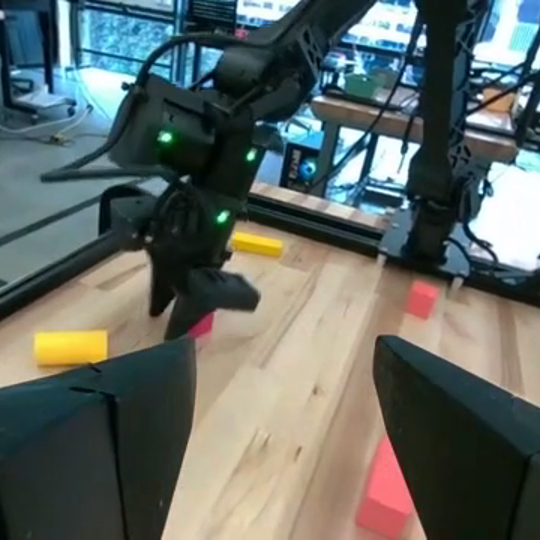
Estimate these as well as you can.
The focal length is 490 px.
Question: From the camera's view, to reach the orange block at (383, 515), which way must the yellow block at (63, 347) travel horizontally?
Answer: right

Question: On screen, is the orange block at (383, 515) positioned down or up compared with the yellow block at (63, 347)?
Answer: down

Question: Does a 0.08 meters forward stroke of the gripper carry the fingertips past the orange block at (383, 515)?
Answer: nope

